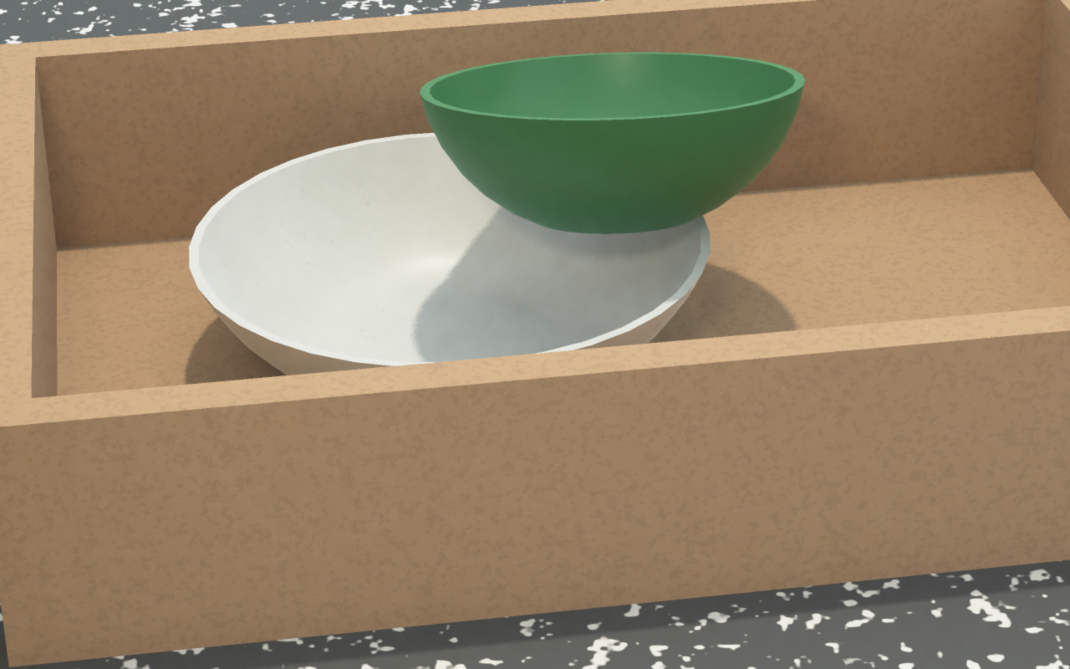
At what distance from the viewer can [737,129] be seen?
813 millimetres

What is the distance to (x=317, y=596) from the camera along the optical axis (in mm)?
743

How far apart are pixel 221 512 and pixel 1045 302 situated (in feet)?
1.038

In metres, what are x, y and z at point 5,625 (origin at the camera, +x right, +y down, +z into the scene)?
(-0.142, 0.078, 0.732)

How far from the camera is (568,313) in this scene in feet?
2.938

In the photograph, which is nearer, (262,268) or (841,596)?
(841,596)

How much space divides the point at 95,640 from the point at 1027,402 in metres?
0.263

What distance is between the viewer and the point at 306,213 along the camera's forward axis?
91.2cm

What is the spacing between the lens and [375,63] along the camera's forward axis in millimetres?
938

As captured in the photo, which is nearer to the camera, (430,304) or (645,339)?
(645,339)

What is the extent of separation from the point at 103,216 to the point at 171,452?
0.252 meters

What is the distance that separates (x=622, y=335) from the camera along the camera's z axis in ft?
2.645

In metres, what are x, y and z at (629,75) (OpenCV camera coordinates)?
(0.032, -0.086, 0.911)

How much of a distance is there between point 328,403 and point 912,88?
33.9 cm

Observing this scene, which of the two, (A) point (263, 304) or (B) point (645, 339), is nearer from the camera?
(B) point (645, 339)

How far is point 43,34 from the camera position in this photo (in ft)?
3.715

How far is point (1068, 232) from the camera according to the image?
952 mm
